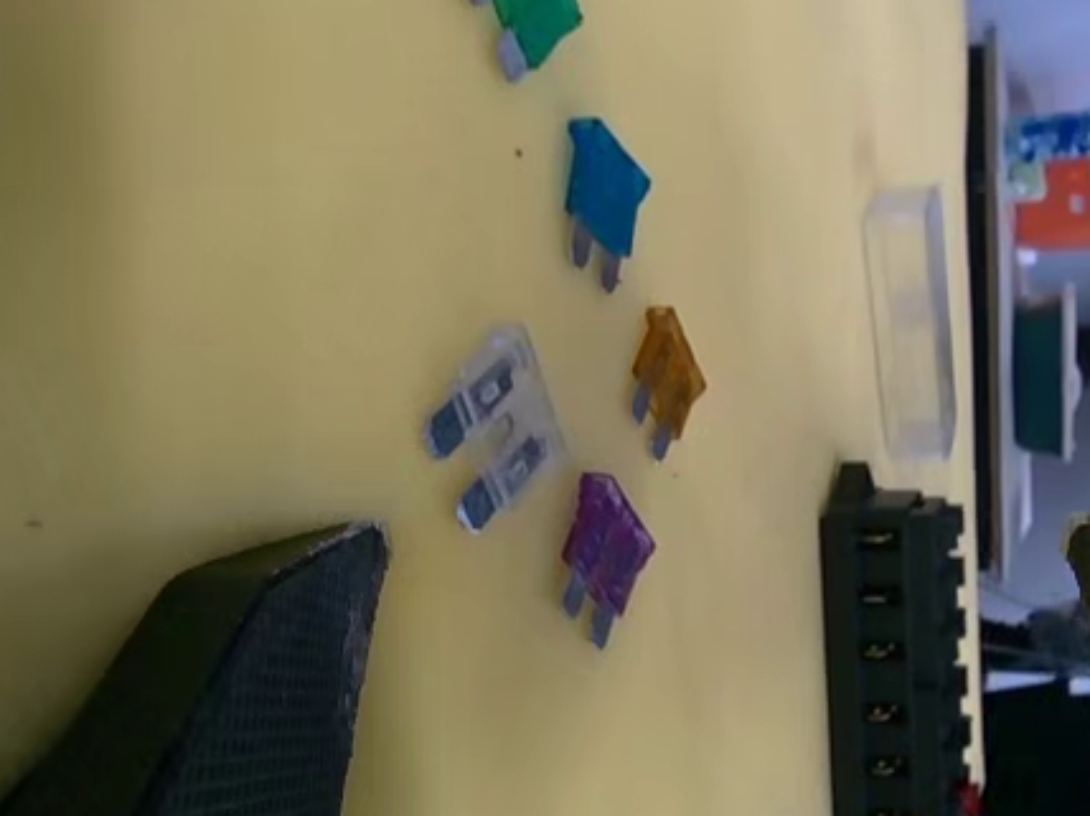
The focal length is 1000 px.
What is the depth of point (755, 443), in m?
0.214
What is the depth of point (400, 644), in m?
0.100
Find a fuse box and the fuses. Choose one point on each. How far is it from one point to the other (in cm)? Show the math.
Fuse box: at (895, 677), depth ≈ 26.4 cm
Fuses: at (605, 552), depth ≈ 13.9 cm
Offset in the image plane ≈ 8.5 cm
Depth offset = 26.4 − 13.9 = 12.5 cm
Straight-line distance = √(offset in the image plane² + depth offset²) = √(8.5² + 12.5²) = 15.1 cm
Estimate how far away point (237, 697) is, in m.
0.065
